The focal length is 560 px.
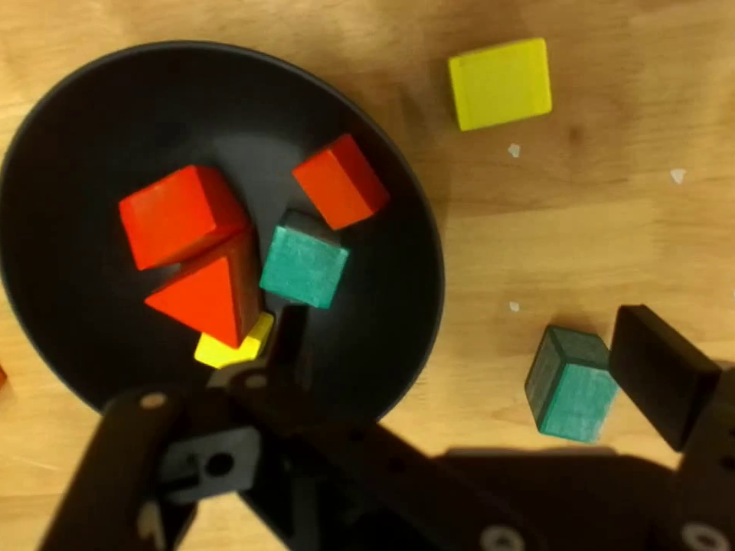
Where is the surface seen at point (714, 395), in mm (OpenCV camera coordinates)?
(67, 23, 108)

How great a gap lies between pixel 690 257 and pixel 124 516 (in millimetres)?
267

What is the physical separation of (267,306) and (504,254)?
0.395 ft

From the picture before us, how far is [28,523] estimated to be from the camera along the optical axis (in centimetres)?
36.7

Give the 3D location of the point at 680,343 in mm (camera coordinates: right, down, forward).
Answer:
(74, 16, 133)

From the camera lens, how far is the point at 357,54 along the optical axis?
0.241 m

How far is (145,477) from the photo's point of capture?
8.6 centimetres

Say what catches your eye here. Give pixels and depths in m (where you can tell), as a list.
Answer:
- green block [305,267]: 0.247 m
- smaller red block [343,183]: 0.227 m
- partly covered yellow block [226,353]
- red triangular block [203,298]: 0.243 m

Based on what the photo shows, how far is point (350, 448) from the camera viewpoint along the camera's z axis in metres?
0.087

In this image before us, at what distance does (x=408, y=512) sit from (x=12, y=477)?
0.373m

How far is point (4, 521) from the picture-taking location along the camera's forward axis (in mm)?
368

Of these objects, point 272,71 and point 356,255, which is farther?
point 356,255

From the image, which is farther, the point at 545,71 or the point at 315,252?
the point at 315,252

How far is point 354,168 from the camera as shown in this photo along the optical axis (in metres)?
0.228

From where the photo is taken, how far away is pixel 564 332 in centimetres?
27.7

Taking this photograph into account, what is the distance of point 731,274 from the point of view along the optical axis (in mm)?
267

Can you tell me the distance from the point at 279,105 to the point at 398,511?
19.5 centimetres

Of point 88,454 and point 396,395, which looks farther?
point 396,395
